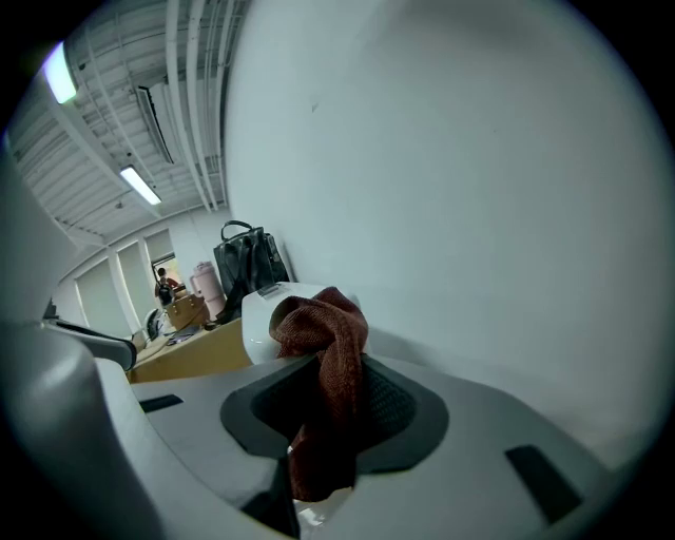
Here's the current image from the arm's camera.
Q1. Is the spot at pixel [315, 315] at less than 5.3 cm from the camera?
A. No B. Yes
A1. A. No

